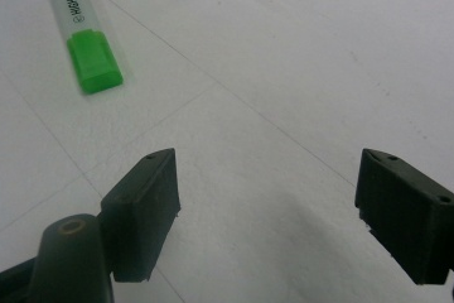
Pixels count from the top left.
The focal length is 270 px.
In reality, the green cap at (x=93, y=59) is two centimetres wide.
